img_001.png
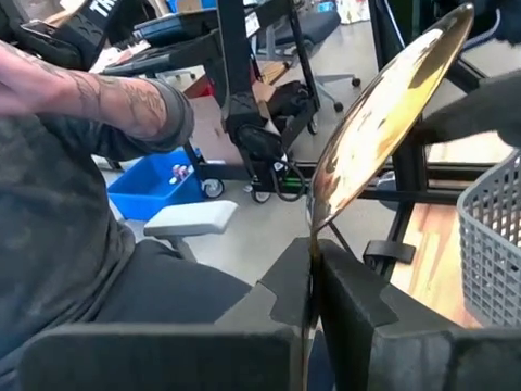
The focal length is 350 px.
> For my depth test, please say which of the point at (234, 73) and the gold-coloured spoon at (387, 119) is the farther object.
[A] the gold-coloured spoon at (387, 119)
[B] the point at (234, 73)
B
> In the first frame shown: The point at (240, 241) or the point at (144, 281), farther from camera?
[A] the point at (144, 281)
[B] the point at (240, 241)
B
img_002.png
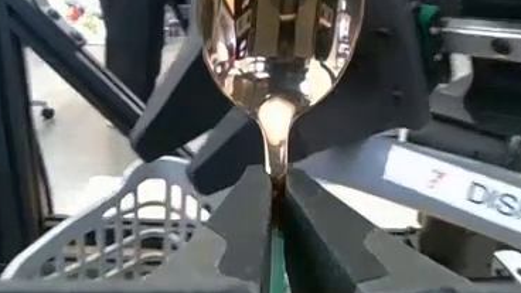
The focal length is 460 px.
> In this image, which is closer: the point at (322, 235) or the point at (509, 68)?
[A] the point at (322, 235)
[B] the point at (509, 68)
A
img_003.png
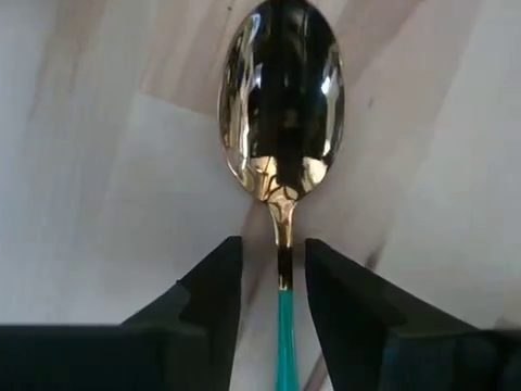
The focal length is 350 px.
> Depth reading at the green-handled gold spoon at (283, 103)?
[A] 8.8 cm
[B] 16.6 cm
A
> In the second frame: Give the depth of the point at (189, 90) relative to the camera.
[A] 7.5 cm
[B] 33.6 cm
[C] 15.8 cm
C
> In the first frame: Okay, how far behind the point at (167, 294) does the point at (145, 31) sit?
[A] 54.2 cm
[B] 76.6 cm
B
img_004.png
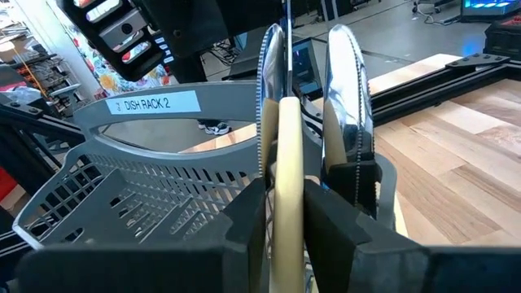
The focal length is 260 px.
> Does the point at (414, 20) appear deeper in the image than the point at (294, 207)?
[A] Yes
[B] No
A
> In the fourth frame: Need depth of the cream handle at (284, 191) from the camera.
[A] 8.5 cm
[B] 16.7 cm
A
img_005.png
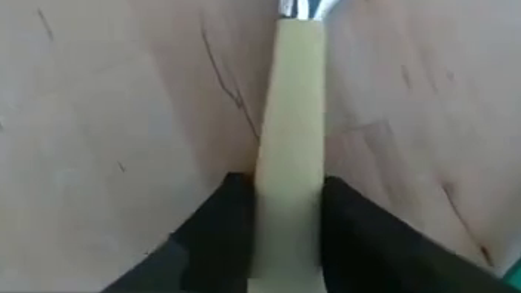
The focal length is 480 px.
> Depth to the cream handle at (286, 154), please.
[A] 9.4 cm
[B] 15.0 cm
A
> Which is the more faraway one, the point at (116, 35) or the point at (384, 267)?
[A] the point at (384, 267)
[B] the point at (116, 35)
B
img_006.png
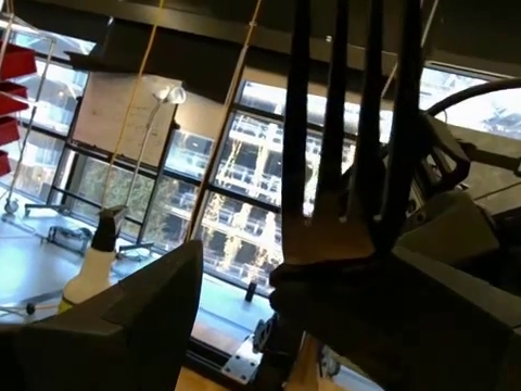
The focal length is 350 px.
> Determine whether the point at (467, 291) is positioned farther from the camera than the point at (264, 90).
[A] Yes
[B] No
B
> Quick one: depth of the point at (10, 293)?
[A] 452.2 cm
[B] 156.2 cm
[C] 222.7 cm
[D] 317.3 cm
C
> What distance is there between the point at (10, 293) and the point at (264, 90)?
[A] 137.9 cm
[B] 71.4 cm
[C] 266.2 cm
C
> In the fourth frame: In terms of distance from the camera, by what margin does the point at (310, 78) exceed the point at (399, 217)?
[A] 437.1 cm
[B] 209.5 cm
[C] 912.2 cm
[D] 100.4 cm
B
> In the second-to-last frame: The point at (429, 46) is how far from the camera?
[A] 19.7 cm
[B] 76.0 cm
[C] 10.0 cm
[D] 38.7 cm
C
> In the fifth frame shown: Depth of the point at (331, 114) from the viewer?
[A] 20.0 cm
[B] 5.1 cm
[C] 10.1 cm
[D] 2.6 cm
C
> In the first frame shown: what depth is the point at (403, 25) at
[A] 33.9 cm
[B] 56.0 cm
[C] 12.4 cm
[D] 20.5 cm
A
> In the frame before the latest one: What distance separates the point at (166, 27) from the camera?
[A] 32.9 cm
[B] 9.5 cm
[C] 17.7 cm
B
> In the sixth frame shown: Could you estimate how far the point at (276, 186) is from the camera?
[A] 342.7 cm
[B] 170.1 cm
A
